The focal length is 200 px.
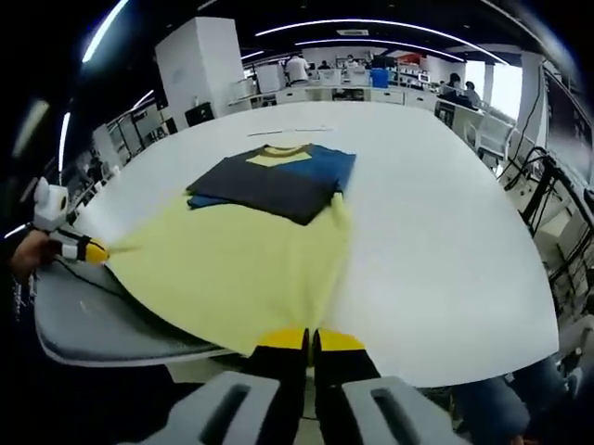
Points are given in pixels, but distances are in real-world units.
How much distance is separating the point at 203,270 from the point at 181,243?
0.075 m

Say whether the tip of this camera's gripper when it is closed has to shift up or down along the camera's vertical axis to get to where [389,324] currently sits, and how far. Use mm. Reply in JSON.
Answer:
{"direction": "down", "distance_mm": 29}

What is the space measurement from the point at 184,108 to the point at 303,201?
342.8 cm

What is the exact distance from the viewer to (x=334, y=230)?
0.779 feet

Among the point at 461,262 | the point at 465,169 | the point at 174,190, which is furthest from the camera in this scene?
the point at 174,190

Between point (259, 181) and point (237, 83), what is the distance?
2.786 meters

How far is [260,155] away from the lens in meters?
0.413

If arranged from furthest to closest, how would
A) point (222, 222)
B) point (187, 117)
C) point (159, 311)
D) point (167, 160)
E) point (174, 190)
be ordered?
point (187, 117), point (167, 160), point (174, 190), point (222, 222), point (159, 311)

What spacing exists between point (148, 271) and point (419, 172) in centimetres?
46.3

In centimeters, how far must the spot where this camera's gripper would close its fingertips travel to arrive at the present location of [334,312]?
5.5

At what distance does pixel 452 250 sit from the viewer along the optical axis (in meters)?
0.198

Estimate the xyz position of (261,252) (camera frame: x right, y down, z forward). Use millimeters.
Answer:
(-49, 17, 205)

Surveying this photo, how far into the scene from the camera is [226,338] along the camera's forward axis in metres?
0.133

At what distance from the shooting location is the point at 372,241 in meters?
0.225

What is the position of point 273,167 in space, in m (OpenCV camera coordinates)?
(-0.065, -0.135, 0.358)

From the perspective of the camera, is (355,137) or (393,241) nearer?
(393,241)

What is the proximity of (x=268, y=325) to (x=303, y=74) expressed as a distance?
11.825 feet

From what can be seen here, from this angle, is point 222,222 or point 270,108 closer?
point 222,222

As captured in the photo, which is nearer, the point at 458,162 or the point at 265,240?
the point at 265,240

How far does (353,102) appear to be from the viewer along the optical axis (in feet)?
2.630

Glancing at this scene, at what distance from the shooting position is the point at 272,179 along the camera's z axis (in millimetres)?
326

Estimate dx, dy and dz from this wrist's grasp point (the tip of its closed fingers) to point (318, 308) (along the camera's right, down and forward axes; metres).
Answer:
(-0.002, 0.001, 0.019)

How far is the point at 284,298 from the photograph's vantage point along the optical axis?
0.520ft

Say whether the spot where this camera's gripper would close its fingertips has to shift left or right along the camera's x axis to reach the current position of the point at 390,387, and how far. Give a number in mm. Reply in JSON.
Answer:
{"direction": "right", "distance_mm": 18}

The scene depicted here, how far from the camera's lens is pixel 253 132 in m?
0.586

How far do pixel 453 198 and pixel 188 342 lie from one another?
1.339ft

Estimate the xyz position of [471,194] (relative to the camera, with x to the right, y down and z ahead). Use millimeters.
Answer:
(300, -78, 258)
